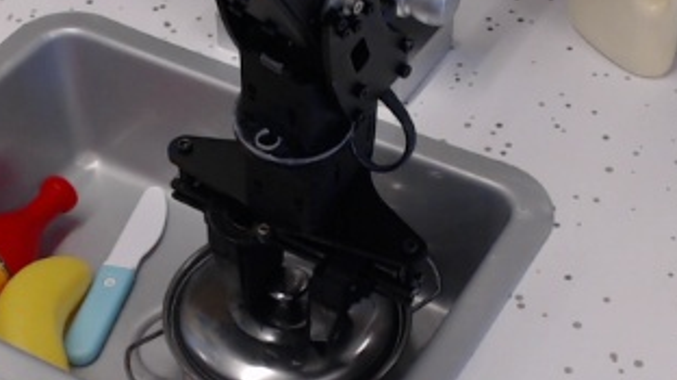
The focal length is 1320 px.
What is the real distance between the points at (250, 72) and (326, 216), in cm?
7.2
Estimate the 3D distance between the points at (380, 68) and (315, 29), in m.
0.045
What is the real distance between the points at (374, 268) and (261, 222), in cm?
4.6
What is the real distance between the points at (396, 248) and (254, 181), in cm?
5.4
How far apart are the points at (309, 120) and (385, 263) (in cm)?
8.3
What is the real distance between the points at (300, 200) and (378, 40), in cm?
7.2
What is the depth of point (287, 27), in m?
0.364
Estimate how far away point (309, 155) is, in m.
0.426
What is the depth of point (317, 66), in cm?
40.3
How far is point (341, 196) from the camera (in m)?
0.474
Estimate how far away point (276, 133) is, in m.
0.431
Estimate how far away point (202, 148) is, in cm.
48.5
